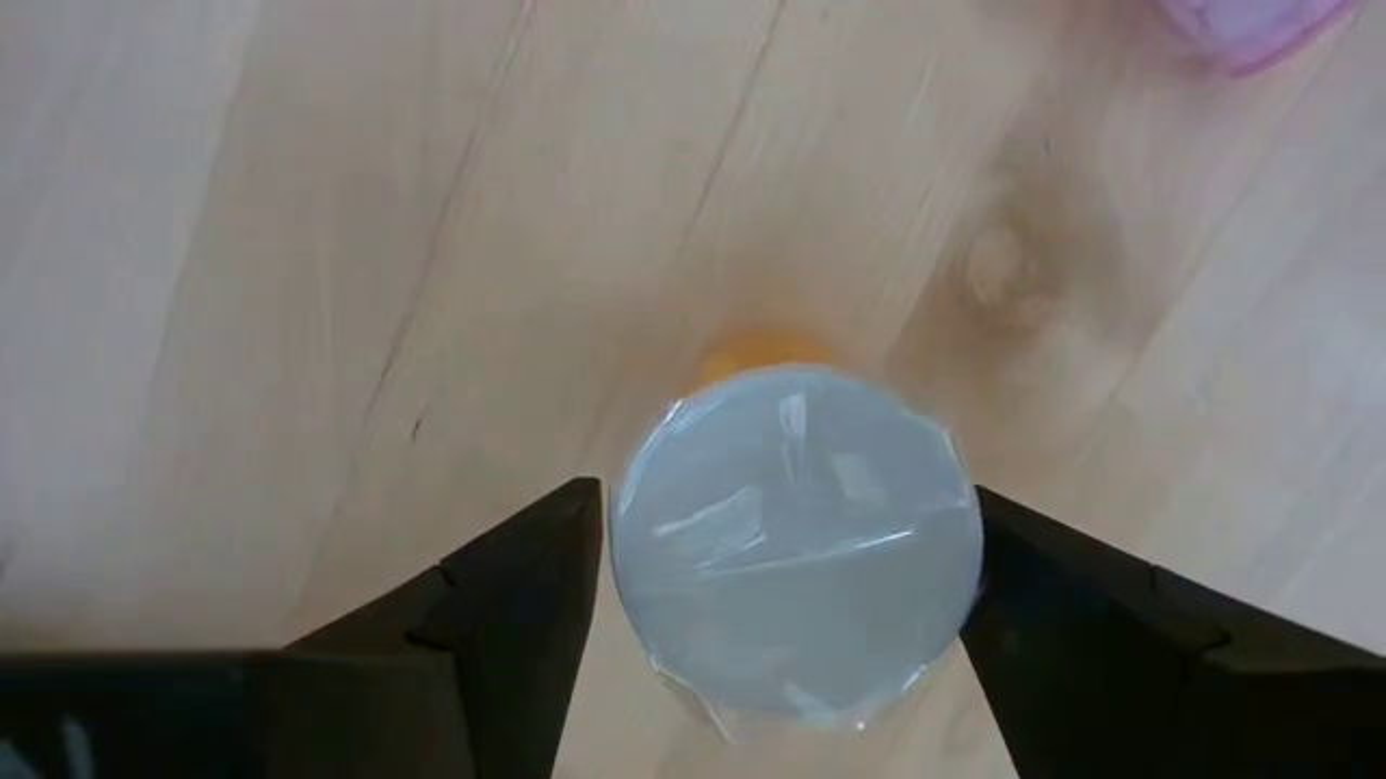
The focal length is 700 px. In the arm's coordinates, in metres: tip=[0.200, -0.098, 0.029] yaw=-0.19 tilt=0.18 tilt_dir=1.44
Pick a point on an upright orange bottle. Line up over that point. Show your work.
Upright orange bottle: pixel (791, 568)
Where the gripper would land: (763, 518)
Gap right in the picture ≈ 0.002 m
Gap up in the picture ≈ 0.001 m
Picture right, in the arm's axes = (cos(yaw), sin(yaw)) = (cos(-0.19), sin(-0.19)) = (0.982, -0.189)
Picture up, in the arm's axes = (-sin(yaw), cos(yaw)) = (0.189, 0.982)
Move = gap right * picture right + gap up * picture up = 0.002 * (0.982, -0.189) + 0.001 * (0.189, 0.982) = (0.002, 0.001) m
Target = tip + move = (0.200, -0.098) + (0.002, 0.001) = (0.202, -0.097) m
Length of the move = sqrt(0.002^2 + 0.001^2) = 0.002 m
Lined up already (within 0.02 m)? 0.002 < 0.02, so yes
